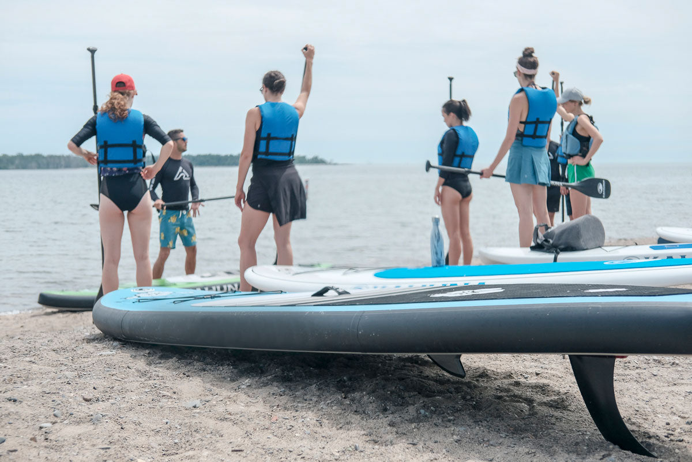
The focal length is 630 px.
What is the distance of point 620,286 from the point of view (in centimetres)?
262

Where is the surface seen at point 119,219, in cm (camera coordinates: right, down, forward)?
(-158, -8, 437)

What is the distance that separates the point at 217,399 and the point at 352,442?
74cm

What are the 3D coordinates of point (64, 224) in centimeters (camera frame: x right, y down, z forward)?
(-795, -17, 1777)

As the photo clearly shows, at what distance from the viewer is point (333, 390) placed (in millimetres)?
2896

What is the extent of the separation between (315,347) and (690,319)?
151 centimetres

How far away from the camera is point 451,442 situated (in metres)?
2.34

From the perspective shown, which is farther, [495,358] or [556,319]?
[495,358]

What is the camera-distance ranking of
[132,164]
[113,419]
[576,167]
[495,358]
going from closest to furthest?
[113,419] → [495,358] → [132,164] → [576,167]

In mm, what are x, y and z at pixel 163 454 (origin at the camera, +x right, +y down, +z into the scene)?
(-653, 797, 2250)

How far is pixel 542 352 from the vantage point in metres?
2.36

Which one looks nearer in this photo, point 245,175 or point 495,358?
point 495,358

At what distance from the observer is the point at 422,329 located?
8.34 feet

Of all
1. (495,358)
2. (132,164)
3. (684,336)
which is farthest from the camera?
(132,164)

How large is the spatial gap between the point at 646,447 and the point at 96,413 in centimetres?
215

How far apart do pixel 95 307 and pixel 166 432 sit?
198 cm

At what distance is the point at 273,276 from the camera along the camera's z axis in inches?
173

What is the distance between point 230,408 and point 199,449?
1.29 feet

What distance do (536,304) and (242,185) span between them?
258cm

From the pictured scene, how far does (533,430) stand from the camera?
8.07 feet

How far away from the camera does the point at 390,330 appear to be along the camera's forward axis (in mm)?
2613

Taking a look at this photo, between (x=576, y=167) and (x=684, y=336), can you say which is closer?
(x=684, y=336)

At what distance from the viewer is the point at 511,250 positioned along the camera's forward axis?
5.23 meters
